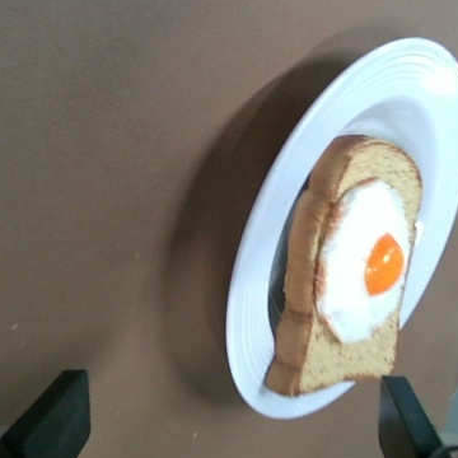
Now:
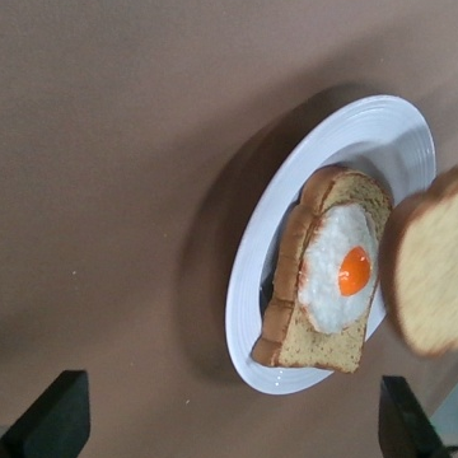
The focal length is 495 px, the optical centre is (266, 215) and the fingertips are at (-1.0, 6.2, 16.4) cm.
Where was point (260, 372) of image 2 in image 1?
[275, 400]
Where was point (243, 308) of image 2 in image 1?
[248, 332]
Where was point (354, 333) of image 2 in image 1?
[386, 332]
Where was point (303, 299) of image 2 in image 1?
[323, 309]
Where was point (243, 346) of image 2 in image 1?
[252, 372]
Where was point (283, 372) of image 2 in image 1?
[303, 396]
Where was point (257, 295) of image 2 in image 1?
[265, 308]
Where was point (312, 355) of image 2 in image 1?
[339, 370]
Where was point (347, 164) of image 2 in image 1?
[364, 131]
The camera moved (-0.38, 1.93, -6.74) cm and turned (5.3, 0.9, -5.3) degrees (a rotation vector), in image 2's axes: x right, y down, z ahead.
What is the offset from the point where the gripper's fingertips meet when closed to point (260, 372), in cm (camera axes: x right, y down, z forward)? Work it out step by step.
Match in image 1: (275, 400)
Lens distortion: small
Corrected for the turn = (275, 400) rotated by (-5.3, -0.9, 5.3) degrees = (247, 454)
Shift in y = 454 − 372 = 82 px
Pixels from centre = 454 − 215 = 239 px
Depth = (focal length × move down − pixels from centre × move ahead) / shift = (495 × 1.93 − 239 × (-6.74)) / 82 = (955.35 − (-1610.86)) / 82 = 2566.21 / 82 = 31.3 cm
Right of the camera = (x − centre x) × depth / focal length = (260 − 266) × 31.3 / 495 = -0.4 cm
Down from the camera = (y − centre y) × depth / focal length = (372 − 215) × 31.3 / 495 = 9.9 cm
From the fingertips = (right, down, depth) − fingertips = (-0.4, 9.9, 31.3) − (-1.0, 6.2, 16.4) = (0.6, 3.7, 14.9) cm
Between the fingers? no
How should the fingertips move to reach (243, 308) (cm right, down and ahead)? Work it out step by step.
Match in image 1: (248, 332)
Lens distortion: small
Corrected for the turn = (248, 332) rotated by (-5.3, -0.9, 5.3) degrees = (226, 379)
Shift in y = 379 − 308 = 71 px
Pixels from centre = 379 − 215 = 164 px
Depth = (focal length × move down − pixels from centre × move ahead) / shift = (495 × 1.93 − 164 × (-6.74)) / 71 = (955.35 − (-1105.36)) / 71 = 2060.71 / 71 = 29.0 cm
Right of the camera = (x − centre x) × depth / focal length = (243 − 266) × 29.0 / 495 = -1.3 cm
Down from the camera = (y − centre y) × depth / focal length = (308 − 215) × 29.0 / 495 = 5.4 cm
From the fingertips = (right, down, depth) − fingertips = (-1.3, 5.4, 29.0) − (-1.0, 6.2, 16.4) = (-0.3, -0.8, 12.6) cm
Between the fingers? no
